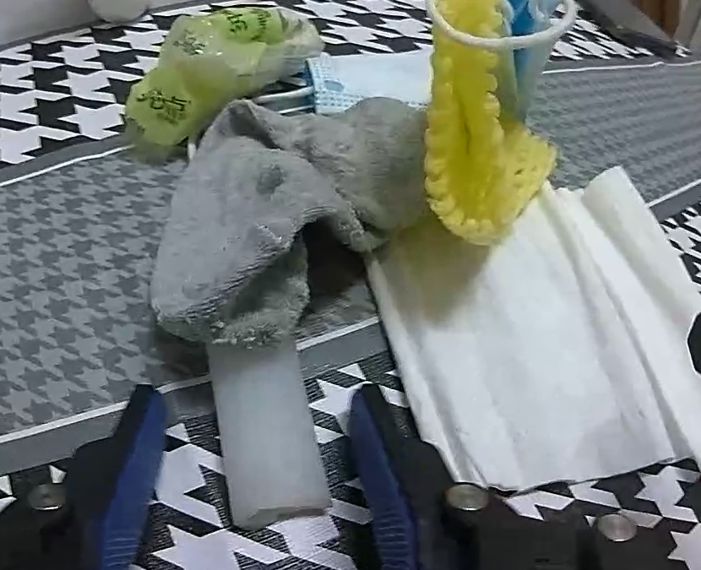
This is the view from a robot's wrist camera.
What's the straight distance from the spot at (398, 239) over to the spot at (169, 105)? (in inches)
They're about 3.6in apart.
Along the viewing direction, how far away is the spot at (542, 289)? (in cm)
16.7cm from the camera.
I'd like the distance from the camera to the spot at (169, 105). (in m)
Depth: 0.168m.
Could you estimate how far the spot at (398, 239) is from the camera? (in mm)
The spot at (398, 239) sits about 165mm away.
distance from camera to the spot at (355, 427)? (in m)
0.121m.
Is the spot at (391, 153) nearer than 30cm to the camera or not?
Yes
